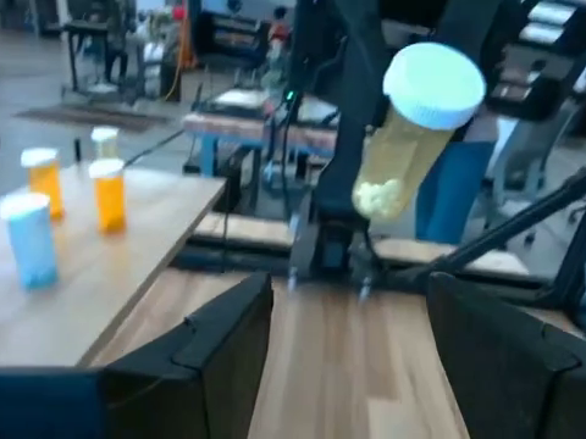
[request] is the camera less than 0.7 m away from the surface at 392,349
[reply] yes
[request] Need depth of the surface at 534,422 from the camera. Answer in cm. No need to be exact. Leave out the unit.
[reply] 6
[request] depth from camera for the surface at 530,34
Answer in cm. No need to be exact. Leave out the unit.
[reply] 17
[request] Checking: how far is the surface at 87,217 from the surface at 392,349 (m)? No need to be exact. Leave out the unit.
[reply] 0.37
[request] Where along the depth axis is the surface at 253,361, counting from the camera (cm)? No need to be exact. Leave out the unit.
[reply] 9
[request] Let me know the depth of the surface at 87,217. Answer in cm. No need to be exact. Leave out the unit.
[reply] 40
